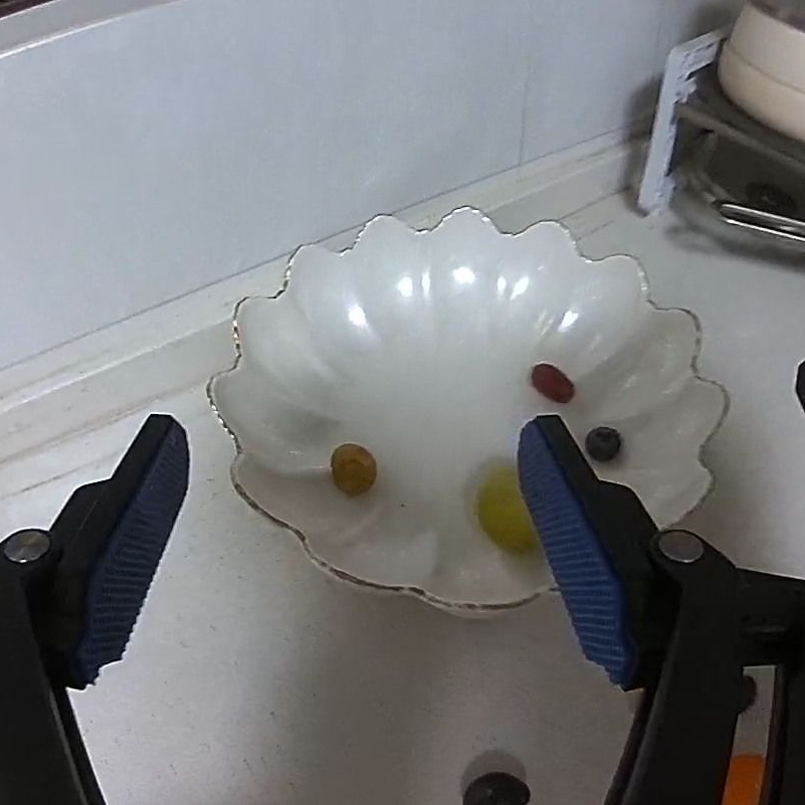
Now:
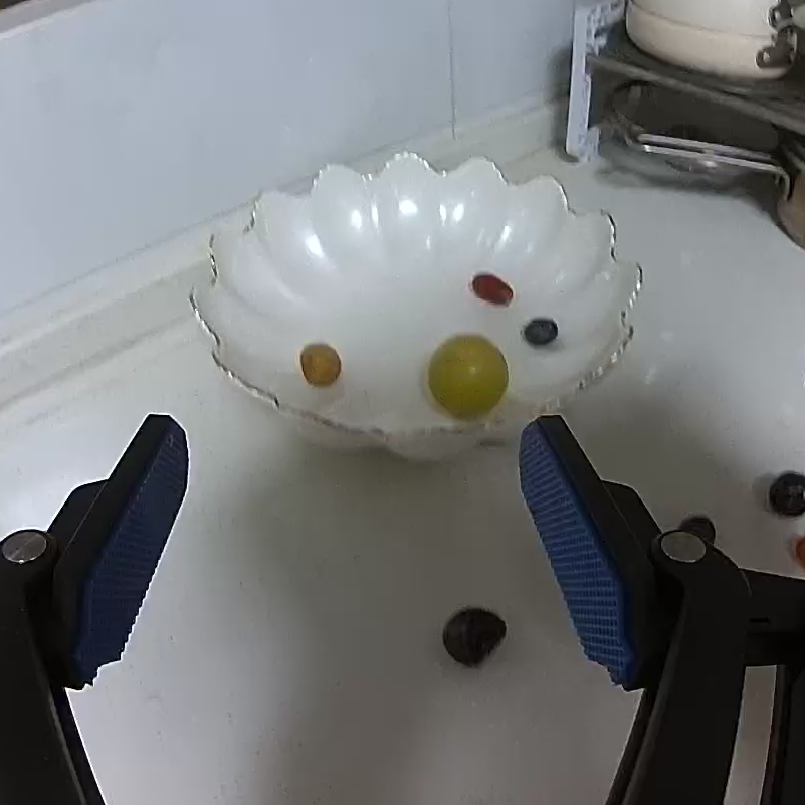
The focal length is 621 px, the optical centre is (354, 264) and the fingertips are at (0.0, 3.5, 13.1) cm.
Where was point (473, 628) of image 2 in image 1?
[496, 795]
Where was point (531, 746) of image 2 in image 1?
out of view
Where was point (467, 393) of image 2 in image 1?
[520, 532]
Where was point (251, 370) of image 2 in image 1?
[275, 465]
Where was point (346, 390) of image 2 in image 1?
[380, 501]
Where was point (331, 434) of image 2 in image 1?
[363, 588]
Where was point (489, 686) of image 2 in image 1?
out of view
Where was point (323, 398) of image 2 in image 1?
[353, 509]
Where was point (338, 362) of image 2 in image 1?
[373, 468]
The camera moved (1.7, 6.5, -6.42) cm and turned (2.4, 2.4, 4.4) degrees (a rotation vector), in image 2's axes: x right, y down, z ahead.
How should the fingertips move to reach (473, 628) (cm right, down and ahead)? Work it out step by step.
Match in image 1: (496, 795)
Lens distortion: too large to triangulate
Depth ≈ 24.5 cm
Right of the camera ≈ 5.5 cm
Down from the camera ≈ 16.7 cm
From the fingertips = (right, down, depth) - fingertips = (5.5, 16.7, 24.5) - (0.0, 3.5, 13.1) = (5.5, 13.2, 11.4) cm
Between the fingers? no
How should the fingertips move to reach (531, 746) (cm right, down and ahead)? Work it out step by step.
Match in image 1: out of view, so can't triangulate
Depth ≈ 20.8 cm
Right of the camera ≈ 8.0 cm
Down from the camera ≈ 21.7 cm
From the fingertips = (right, down, depth) - fingertips = (8.0, 21.7, 20.8) - (0.0, 3.5, 13.1) = (8.0, 18.2, 7.7) cm
Between the fingers? no
